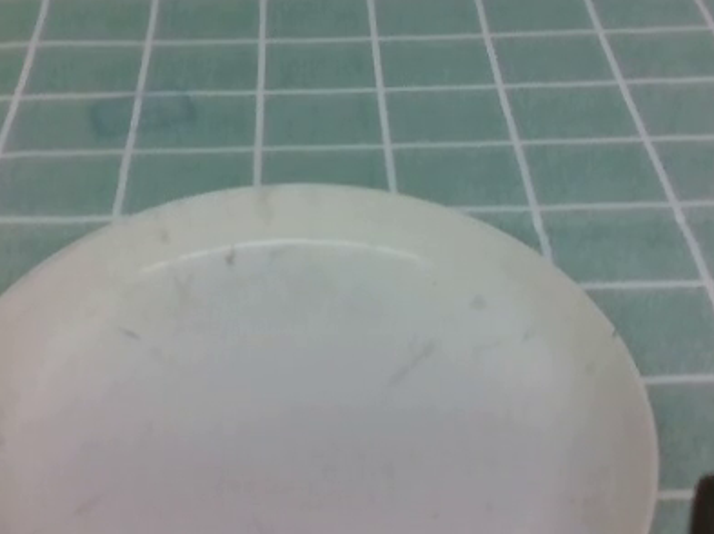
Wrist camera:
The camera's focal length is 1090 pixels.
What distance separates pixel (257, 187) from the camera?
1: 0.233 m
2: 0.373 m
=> 2: 0.373 m
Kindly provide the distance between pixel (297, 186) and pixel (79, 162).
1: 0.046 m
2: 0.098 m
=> 2: 0.098 m
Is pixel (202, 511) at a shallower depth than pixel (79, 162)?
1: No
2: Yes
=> 2: Yes
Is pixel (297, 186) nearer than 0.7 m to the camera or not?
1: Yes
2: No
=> 1: Yes
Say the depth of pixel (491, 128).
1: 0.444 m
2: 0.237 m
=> 1: 0.444 m
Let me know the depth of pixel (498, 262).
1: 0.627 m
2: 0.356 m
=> 2: 0.356 m
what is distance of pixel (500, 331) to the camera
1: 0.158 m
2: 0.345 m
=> 2: 0.345 m
